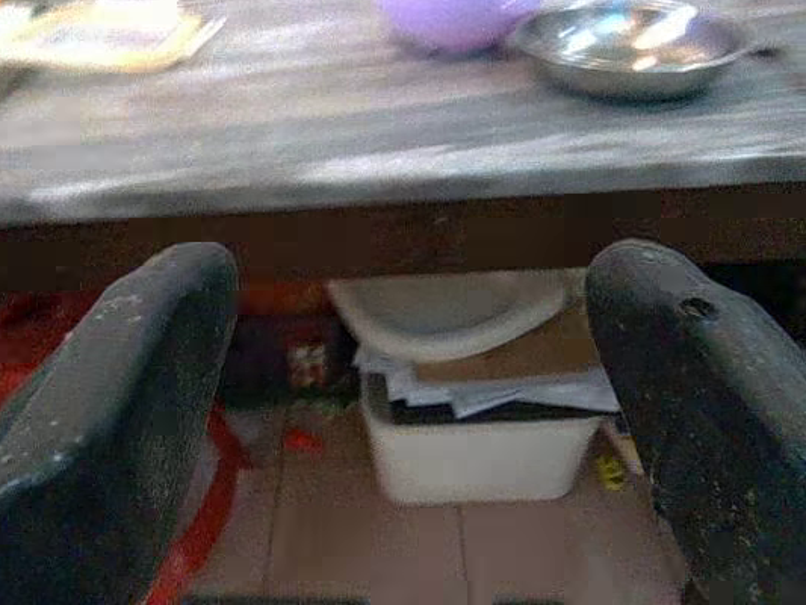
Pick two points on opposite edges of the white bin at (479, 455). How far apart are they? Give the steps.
Actual size ≈ 31.0 cm
Opposite edges: (369, 438), (576, 471)
Size in the image = sqrt((576 - 369)^2 + (471 - 438)^2) = 210 px
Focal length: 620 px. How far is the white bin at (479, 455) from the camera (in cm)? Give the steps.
Distance from the camera = focal length * actual size / size in the image = 620 * 31.0 / 210 = 91.5 cm
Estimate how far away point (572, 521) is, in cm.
88.0
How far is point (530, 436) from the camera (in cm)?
82.8
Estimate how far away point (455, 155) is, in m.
0.32
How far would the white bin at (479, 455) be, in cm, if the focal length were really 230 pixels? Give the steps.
Distance from the camera = focal length * actual size / size in the image = 230 * 31.0 / 210 = 34.0 cm
